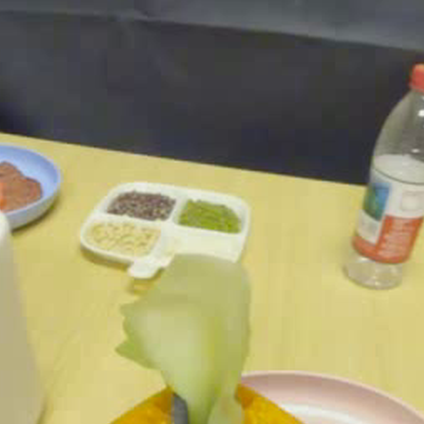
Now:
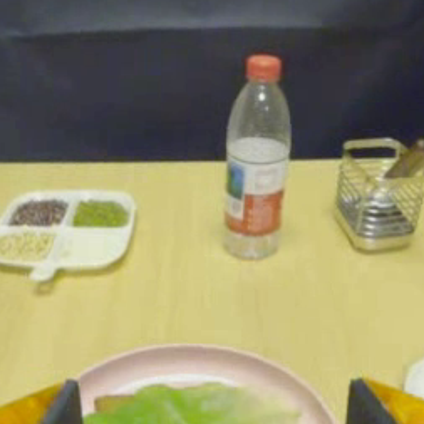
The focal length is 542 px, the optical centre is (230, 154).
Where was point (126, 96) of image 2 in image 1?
[249, 100]
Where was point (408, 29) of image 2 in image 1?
out of view
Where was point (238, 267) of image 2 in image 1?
[357, 294]
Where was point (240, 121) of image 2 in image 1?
[394, 135]
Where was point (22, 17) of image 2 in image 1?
[153, 2]
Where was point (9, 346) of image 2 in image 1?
[91, 346]
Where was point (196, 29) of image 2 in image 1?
[329, 40]
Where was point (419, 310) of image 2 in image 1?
out of view
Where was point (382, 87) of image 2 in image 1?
out of view
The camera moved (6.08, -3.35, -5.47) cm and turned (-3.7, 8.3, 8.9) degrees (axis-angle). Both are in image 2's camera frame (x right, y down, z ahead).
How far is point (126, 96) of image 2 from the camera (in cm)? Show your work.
Same point in image 1: (249, 100)
Lens distortion: too large to triangulate
Depth ≈ 86.5 cm
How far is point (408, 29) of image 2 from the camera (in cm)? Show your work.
Same point in image 1: out of view, so can't triangulate
Depth ≈ 88.2 cm
